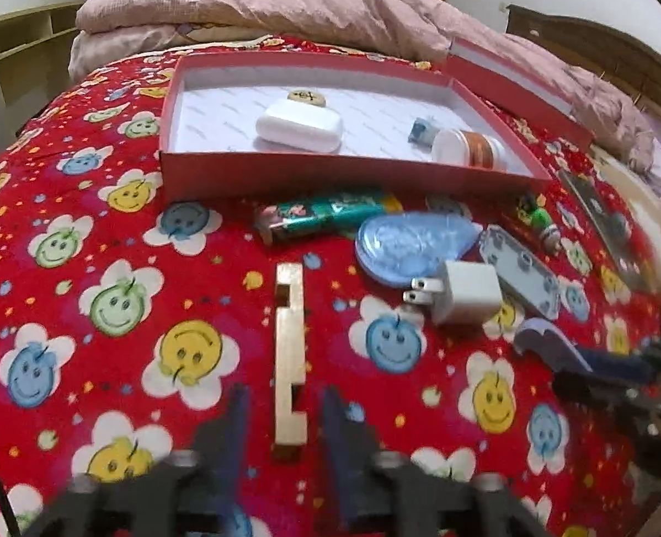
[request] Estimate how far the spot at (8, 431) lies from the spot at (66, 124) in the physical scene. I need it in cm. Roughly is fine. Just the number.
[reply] 25
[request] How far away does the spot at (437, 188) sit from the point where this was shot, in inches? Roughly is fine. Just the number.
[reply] 8
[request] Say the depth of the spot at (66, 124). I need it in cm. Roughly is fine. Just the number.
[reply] 21
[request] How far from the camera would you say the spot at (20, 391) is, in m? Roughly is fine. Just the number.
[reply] 0.09
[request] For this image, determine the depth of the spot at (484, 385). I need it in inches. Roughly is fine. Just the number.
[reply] 6
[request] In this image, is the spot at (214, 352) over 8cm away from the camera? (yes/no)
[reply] yes
